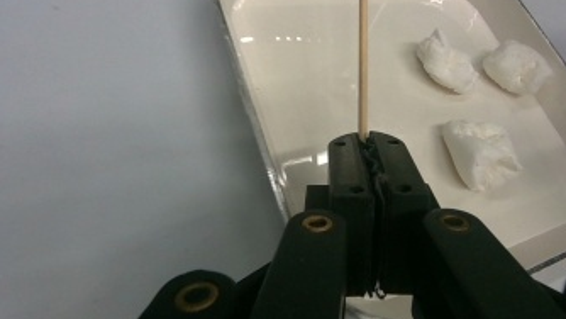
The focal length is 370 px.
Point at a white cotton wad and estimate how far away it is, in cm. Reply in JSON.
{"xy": [477, 141], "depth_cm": 14.0}
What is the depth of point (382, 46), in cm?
16.6
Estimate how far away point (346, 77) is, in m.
0.15
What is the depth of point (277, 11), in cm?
15.7
